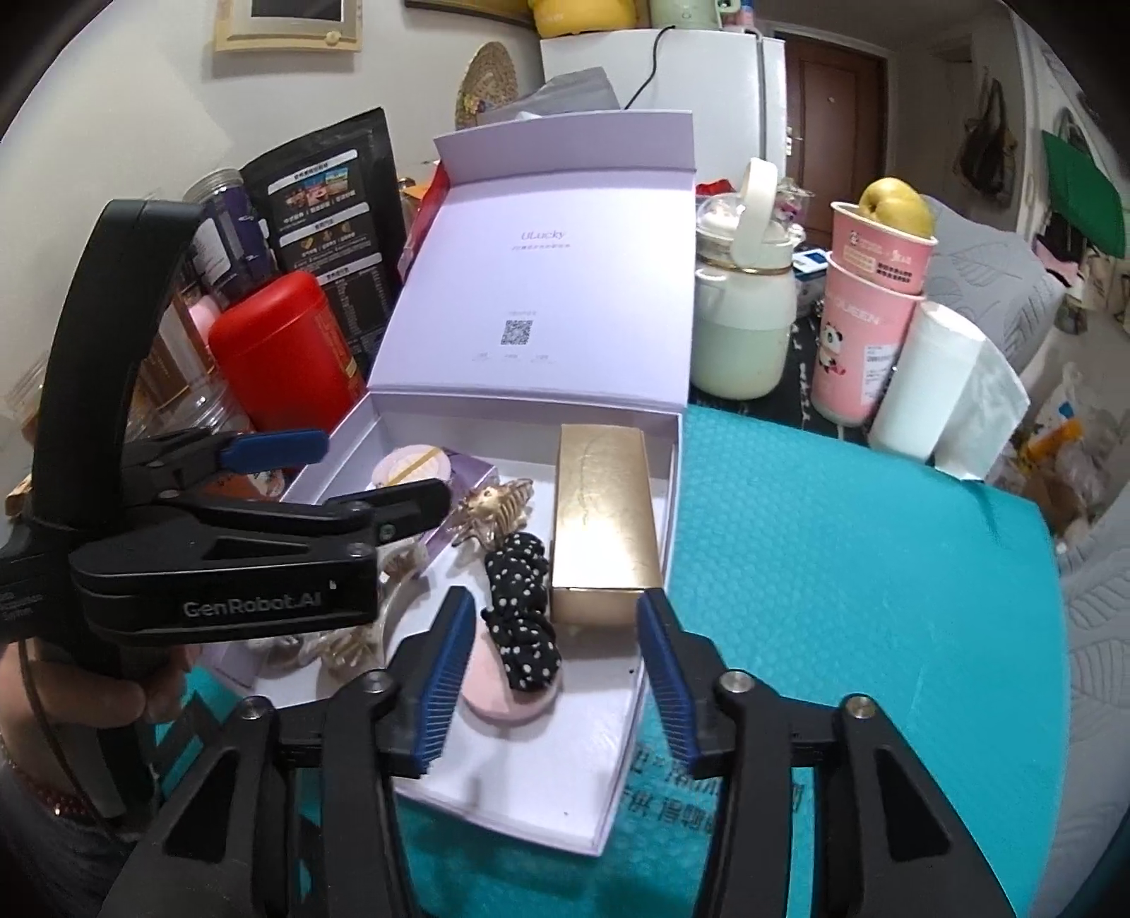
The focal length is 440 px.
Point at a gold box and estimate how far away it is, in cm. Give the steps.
Position in the image: (602, 549)
Edges: (555, 524), (654, 527)
Apparent span = √((654 − 555)² + (527 − 524)²) = 99 px
Real span ≈ 4.3 cm
Distance from the camera = focal length × real span ÷ apparent span = 440 × 4.3 ÷ 99 = 19.1 cm
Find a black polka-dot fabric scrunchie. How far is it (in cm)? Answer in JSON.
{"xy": [523, 635], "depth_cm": 17.1}
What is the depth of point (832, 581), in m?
0.210
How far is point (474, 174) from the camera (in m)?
0.322
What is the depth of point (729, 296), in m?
0.269
